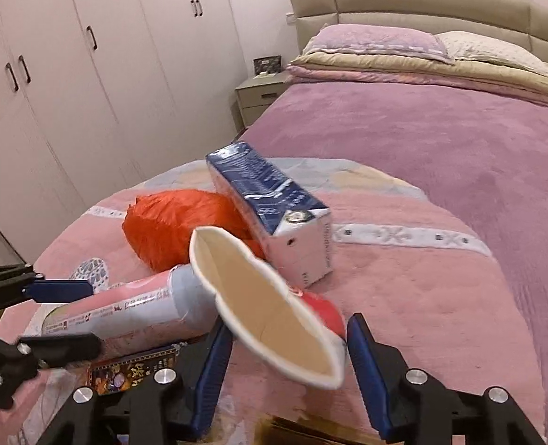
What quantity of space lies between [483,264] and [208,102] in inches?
73.94

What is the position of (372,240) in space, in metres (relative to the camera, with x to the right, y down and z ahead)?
(0.072, 0.013, 0.203)

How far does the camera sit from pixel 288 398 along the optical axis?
0.460 feet

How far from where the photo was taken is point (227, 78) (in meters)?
1.910

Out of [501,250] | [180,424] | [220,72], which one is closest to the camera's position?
[180,424]

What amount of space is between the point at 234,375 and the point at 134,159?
134.0 centimetres

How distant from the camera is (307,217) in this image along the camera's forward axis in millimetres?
159

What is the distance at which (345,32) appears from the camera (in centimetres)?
124.9

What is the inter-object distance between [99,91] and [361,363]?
1.363m

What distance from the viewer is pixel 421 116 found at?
81.4 cm

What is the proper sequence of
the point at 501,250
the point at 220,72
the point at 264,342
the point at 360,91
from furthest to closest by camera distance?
the point at 220,72
the point at 360,91
the point at 501,250
the point at 264,342

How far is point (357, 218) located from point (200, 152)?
1669mm

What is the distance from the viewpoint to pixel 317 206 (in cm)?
16.6

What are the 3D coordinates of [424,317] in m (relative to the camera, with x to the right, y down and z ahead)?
(0.091, 0.056, 0.151)

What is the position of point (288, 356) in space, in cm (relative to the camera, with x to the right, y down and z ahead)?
(0.5, 4.7, 9.4)

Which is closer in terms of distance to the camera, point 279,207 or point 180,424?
point 180,424

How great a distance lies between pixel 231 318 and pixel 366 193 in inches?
7.23

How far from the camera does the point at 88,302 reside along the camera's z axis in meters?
0.163

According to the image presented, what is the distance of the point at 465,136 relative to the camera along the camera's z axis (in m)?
0.681

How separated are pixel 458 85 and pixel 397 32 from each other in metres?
0.430

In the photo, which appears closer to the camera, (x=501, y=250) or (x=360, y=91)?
(x=501, y=250)

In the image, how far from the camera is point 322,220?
0.161 meters

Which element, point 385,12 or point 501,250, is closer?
point 501,250
